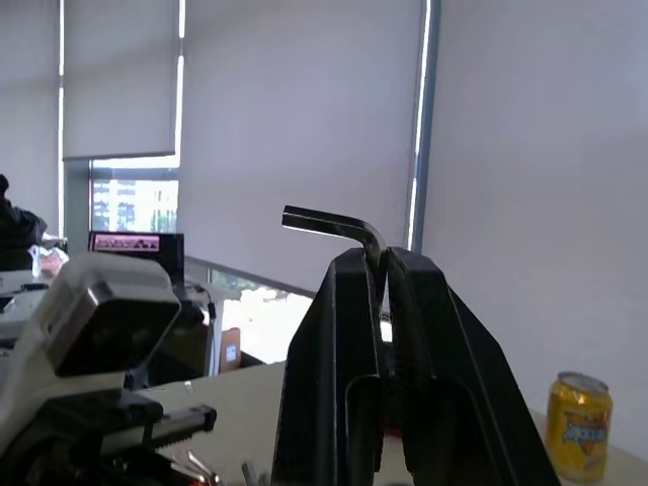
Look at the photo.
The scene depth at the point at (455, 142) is 82.3 cm.
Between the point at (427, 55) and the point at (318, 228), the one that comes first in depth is the point at (318, 228).
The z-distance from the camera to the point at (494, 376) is 6.2 cm.
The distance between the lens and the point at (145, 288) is 15.5 cm.
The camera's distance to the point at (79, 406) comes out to 14.7 cm.
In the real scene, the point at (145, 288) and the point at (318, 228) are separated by 8.9 cm, point to point.
